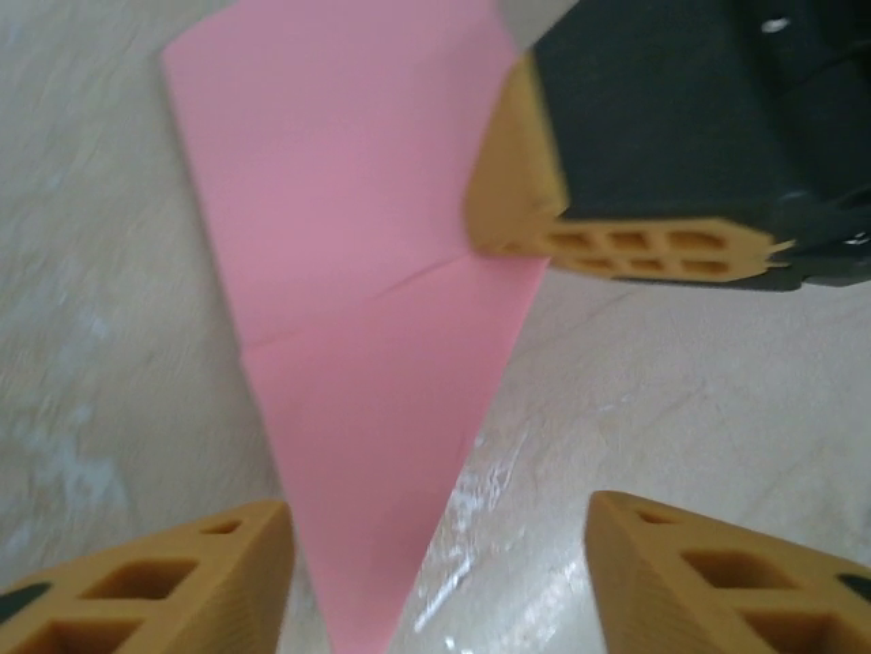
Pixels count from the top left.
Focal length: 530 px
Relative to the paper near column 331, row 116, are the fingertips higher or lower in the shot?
lower
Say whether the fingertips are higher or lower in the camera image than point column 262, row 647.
higher
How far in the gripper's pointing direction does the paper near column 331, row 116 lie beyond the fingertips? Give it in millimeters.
120mm
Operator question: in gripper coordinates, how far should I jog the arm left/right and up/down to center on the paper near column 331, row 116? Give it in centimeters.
3.5cm left, then 5.6cm up
